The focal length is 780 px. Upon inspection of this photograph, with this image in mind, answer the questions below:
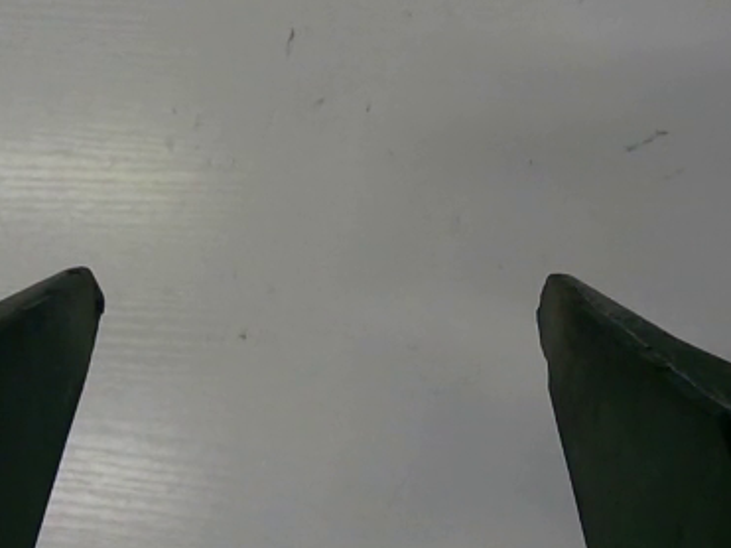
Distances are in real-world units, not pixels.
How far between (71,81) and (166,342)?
0.379ft

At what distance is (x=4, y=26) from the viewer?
0.314 m

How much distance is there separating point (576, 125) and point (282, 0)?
13.1 cm

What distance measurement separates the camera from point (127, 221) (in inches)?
12.37

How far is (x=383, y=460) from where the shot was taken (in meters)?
0.314

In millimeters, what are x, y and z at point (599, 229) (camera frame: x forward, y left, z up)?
(311, -94, 18)

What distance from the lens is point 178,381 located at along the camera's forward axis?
0.314 meters

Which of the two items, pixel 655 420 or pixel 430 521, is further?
pixel 430 521

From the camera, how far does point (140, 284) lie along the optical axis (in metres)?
0.314

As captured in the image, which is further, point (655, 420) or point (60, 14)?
point (60, 14)

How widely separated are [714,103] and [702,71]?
14 mm

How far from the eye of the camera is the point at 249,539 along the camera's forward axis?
1.032 ft

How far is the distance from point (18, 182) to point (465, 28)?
7.72 inches

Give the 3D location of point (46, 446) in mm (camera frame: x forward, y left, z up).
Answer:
(128, 52, -28)

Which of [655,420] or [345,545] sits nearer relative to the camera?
[655,420]

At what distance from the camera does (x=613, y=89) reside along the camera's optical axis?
12.23 inches

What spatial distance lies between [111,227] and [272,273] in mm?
69

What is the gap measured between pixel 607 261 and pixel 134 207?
192 mm

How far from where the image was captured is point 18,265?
12.40 inches

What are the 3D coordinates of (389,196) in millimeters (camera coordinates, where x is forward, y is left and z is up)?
(312, -9, 32)

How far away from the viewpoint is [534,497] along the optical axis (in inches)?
12.31
